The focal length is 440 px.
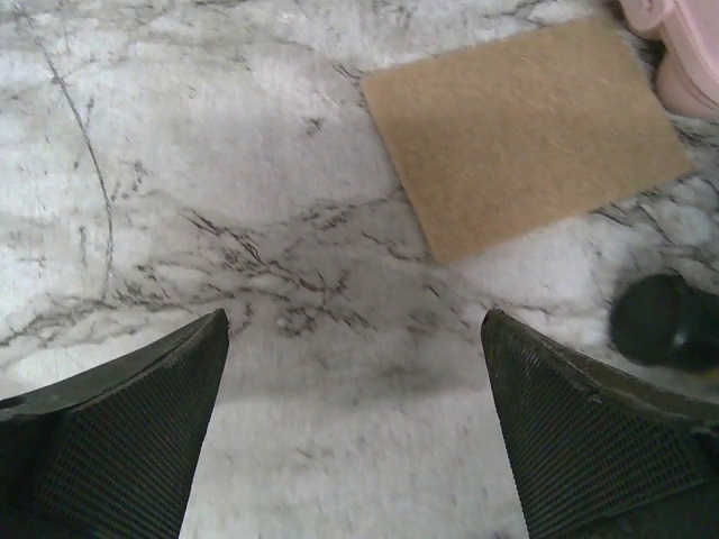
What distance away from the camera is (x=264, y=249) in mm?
193

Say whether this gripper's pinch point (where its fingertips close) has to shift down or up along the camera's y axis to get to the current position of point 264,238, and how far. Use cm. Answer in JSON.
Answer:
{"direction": "up", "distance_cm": 3.3}

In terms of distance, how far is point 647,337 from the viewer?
0.18 metres

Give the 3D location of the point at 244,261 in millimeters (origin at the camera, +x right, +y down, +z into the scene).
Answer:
(-51, -5, 191)

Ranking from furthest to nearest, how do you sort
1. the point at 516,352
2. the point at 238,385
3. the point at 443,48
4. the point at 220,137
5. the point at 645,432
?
the point at 443,48 > the point at 220,137 > the point at 238,385 > the point at 516,352 > the point at 645,432

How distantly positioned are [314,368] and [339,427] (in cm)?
2.6

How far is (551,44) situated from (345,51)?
10.9 cm

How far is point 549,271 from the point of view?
211 millimetres

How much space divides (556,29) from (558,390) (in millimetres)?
219

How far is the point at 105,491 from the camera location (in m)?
0.08

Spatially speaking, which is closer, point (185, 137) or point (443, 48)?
point (185, 137)

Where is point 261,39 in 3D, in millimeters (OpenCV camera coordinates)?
(-50, -114, 215)

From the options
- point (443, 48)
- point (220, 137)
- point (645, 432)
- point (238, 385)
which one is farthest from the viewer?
point (443, 48)

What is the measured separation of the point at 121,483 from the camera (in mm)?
82

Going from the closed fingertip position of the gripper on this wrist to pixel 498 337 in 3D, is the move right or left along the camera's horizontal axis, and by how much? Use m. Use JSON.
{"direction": "right", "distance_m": 0.046}

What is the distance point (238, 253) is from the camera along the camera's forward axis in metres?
0.19

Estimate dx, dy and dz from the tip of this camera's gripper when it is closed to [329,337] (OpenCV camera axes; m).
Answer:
(-0.008, 0.010, 0.041)

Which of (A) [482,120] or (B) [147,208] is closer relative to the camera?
(B) [147,208]

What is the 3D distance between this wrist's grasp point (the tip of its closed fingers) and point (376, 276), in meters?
0.05

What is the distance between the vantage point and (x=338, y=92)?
0.21 metres

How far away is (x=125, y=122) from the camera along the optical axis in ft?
0.65

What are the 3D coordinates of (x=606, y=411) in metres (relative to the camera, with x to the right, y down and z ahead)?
(0.042, 0.024, 0.075)

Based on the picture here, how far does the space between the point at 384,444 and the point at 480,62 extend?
190mm

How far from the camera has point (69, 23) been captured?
0.666 ft

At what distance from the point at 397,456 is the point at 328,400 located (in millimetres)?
37

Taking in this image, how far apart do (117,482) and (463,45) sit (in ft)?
0.79

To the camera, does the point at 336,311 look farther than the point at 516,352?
Yes
